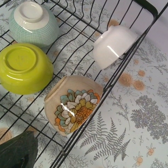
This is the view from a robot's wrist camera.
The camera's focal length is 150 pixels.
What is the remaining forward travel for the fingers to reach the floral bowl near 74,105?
11.9 centimeters

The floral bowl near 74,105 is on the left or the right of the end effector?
Left

